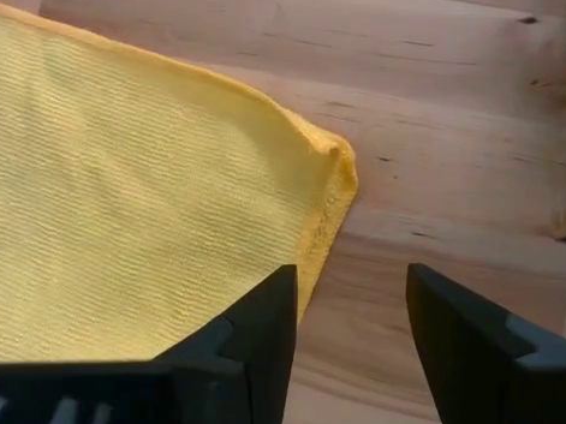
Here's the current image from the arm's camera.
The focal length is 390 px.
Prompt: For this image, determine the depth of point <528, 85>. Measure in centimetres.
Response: 15.0

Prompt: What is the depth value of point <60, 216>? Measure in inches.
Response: 6.9

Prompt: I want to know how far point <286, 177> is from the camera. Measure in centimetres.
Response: 16.3

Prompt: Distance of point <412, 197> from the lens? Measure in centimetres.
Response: 15.4

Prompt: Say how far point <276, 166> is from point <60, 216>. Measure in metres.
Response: 0.096

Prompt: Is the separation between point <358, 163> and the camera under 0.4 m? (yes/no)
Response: Yes.

